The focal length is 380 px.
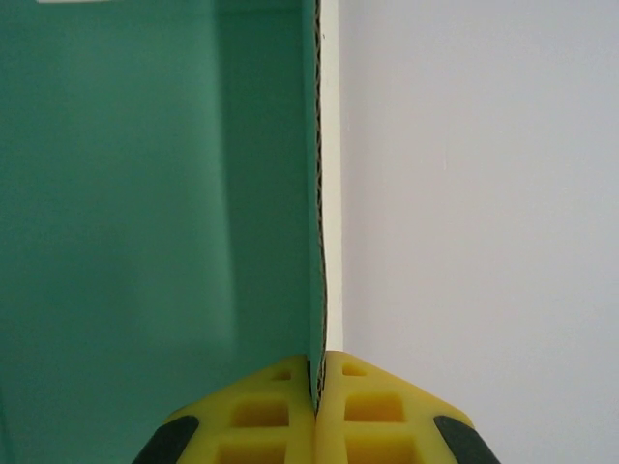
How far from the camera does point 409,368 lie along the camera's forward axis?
463 mm

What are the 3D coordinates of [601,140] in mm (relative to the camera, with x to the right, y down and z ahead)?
(269, -85, 347)

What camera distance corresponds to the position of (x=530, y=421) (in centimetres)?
42.0

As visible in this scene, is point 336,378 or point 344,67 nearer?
point 336,378

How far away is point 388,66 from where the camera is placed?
0.405 m

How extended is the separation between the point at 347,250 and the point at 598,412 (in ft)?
1.026

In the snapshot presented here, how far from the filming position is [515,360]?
41.4cm

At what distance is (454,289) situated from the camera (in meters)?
0.424

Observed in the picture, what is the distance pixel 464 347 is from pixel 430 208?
166 millimetres

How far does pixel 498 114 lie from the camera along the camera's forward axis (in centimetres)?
37.5

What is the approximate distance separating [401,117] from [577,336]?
29.3 cm

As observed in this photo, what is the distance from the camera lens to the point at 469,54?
37.4 centimetres

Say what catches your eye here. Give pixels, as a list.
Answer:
- paper box [146,193]

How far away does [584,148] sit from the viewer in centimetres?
35.3

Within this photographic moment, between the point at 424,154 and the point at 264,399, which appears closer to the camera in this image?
the point at 264,399

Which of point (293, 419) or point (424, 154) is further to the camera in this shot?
point (424, 154)

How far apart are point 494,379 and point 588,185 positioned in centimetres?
23.1

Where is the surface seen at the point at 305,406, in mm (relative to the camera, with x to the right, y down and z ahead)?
(-1, 32, 68)
